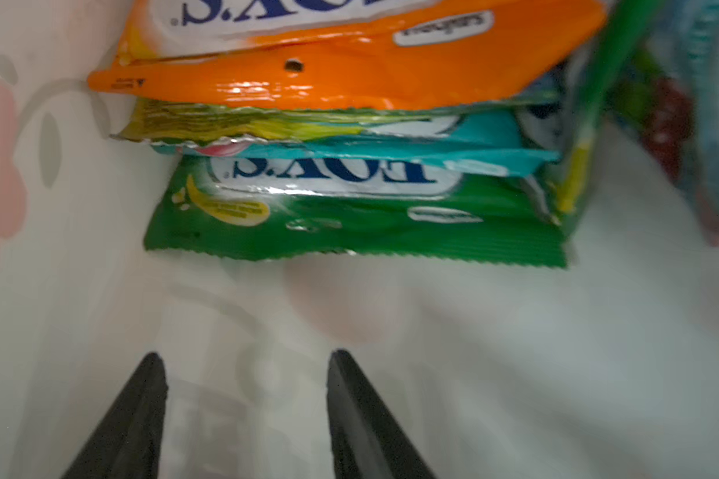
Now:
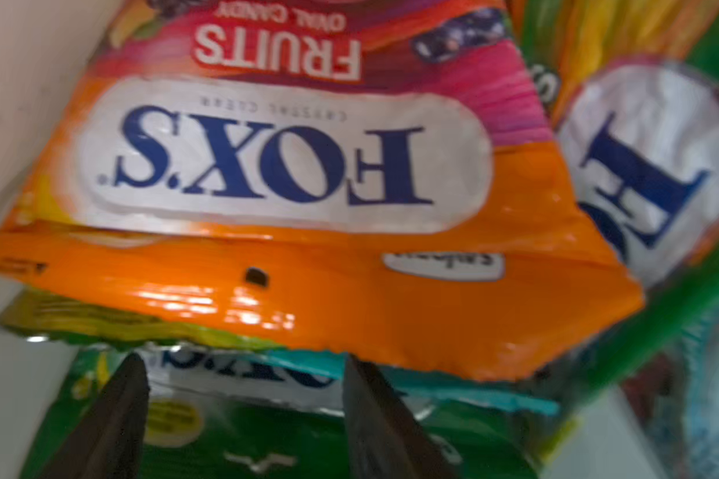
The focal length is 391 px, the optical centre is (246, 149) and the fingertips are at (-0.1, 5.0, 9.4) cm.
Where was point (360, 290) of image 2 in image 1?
[375, 62]
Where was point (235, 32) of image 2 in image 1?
out of view
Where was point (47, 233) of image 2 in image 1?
[141, 64]
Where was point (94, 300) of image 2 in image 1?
[181, 102]
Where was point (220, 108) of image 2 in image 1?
out of view
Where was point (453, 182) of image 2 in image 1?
out of view
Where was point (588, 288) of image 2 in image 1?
[559, 15]
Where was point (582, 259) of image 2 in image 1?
out of view
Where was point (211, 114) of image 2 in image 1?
out of view
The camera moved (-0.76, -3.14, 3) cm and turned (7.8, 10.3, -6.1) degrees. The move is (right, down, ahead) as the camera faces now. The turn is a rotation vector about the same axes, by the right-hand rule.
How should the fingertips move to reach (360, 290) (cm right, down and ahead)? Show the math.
Same point in image 1: (375, 62)
Lens distortion: small, but non-square pixels can throw off triangulation
Depth ≈ 8.0 cm
Right of the camera ≈ 2.3 cm
Down from the camera ≈ 2.7 cm
From the fingertips = (right, down, depth) − fingertips = (2.3, 2.7, 8.0) − (-0.1, 5.0, 9.4) = (2.4, -2.3, -1.4) cm
Is that point where the fingertips would close? no
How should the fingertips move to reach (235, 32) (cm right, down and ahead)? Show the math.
Same point in image 1: out of view, so can't triangulate
Depth ≈ 10.6 cm
Right of the camera ≈ -0.3 cm
Down from the camera ≈ -3.0 cm
From the fingertips = (right, down, depth) − fingertips = (-0.3, -3.0, 10.6) − (-0.1, 5.0, 9.4) = (-0.2, -8.0, 1.2) cm
Is that point where the fingertips would close? no
